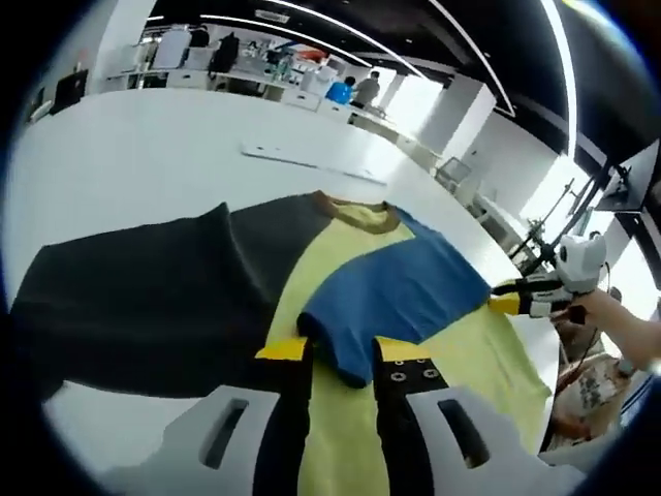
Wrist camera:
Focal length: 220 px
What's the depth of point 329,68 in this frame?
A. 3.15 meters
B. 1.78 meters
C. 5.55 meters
B. 1.78 meters
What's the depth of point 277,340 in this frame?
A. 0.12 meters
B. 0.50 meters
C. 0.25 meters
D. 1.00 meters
A. 0.12 meters
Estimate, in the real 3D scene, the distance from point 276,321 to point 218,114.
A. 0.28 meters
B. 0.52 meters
B. 0.52 meters
